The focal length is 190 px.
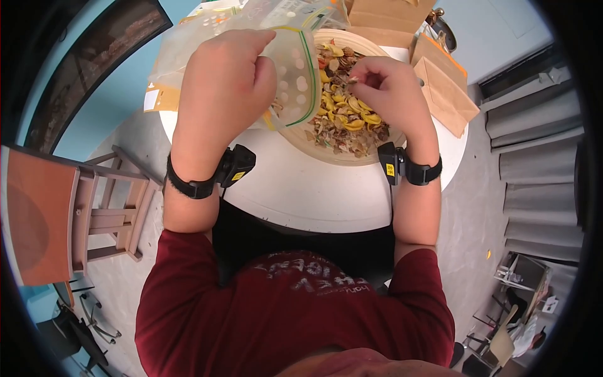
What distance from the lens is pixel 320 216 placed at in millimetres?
339

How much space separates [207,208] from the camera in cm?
27.9

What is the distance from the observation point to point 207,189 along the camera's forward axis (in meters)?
0.204

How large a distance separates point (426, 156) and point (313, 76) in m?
0.182

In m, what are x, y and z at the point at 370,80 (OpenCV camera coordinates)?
(0.111, -0.152, 0.239)

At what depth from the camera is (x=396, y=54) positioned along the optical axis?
0.363m

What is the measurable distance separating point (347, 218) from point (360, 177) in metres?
0.078

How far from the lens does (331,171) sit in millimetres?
341

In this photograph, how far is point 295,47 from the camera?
8.07 inches

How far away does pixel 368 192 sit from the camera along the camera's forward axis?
13.43 inches

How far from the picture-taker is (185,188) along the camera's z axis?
0.184 m

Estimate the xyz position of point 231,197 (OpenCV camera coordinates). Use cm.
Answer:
(-11.3, 2.6, 33.3)

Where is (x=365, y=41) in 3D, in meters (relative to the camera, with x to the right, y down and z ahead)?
(0.151, -0.304, 0.308)

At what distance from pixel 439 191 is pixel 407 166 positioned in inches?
3.10

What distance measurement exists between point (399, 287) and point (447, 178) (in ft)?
0.953

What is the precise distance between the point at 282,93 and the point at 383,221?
0.291 meters

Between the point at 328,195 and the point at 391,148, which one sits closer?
the point at 391,148

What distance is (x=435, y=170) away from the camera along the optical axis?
0.218 metres

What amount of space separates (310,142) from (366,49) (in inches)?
10.01
